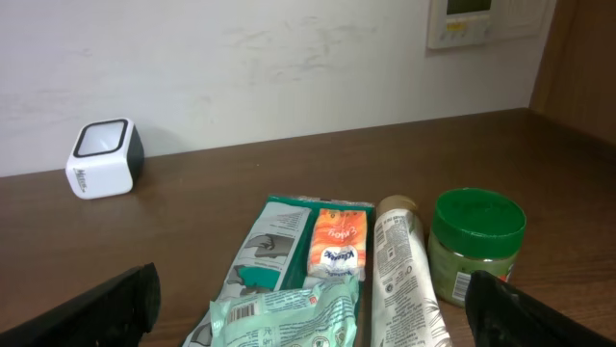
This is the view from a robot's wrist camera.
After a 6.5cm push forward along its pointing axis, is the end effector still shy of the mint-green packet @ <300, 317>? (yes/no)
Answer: yes
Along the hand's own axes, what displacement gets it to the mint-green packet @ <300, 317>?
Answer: left 0.4cm / down 12.5cm / forward 9.6cm
